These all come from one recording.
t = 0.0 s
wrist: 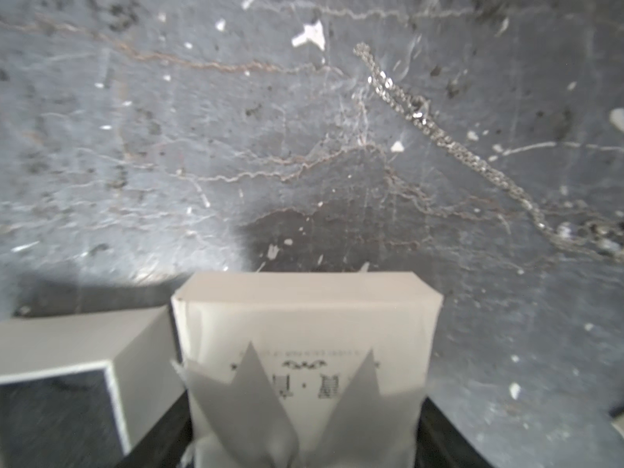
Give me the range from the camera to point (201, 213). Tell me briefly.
Measured from the camera, point (201, 213) is 101 mm away.

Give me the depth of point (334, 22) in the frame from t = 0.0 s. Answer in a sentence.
Point (334, 22) in the frame from t = 0.0 s sits 88 mm from the camera.

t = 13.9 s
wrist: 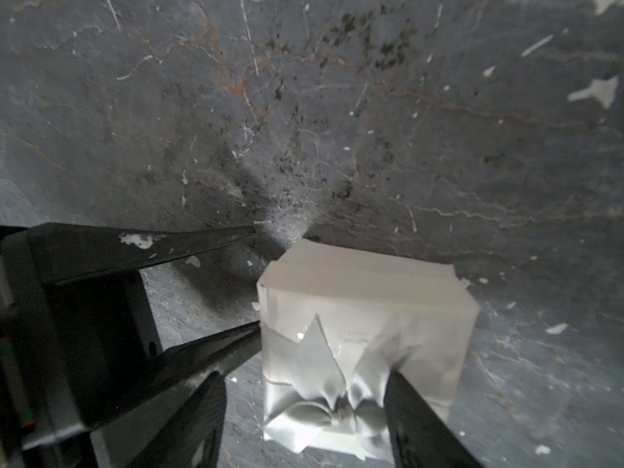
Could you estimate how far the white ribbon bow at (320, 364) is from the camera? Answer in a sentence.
The white ribbon bow at (320, 364) is at a depth of 94 mm.

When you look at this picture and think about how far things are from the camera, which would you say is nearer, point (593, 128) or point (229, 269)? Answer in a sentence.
From the camera's viewpoint, the closer of point (593, 128) and point (229, 269) is point (593, 128).

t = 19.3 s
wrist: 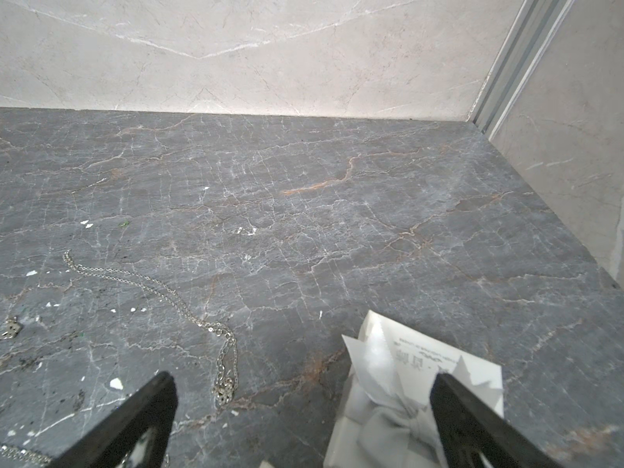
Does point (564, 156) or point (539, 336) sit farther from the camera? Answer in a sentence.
Comparing how far point (564, 156) and point (539, 336) are from the camera, the farther is point (564, 156).

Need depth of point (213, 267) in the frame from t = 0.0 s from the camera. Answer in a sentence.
Looking through the camera, point (213, 267) in the frame from t = 0.0 s is about 105 mm away.

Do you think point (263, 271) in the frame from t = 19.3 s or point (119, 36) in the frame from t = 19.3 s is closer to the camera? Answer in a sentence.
Comparing how far point (263, 271) in the frame from t = 19.3 s and point (119, 36) in the frame from t = 19.3 s are from the camera, the nearer is point (263, 271) in the frame from t = 19.3 s.

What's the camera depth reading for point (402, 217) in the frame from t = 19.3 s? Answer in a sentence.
The scene depth at point (402, 217) in the frame from t = 19.3 s is 266 mm.

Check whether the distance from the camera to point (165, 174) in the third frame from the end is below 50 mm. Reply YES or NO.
NO.

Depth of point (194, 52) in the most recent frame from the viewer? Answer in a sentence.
Judging by eye, point (194, 52) in the most recent frame is 351 mm from the camera.

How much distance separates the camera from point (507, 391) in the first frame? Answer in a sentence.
The z-distance from the camera to point (507, 391) in the first frame is 116 mm.

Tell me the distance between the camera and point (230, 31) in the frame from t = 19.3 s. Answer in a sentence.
Judging by eye, point (230, 31) in the frame from t = 19.3 s is 339 mm from the camera.

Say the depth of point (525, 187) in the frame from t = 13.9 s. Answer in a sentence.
The distance from the camera to point (525, 187) in the frame from t = 13.9 s comes out to 96 mm.

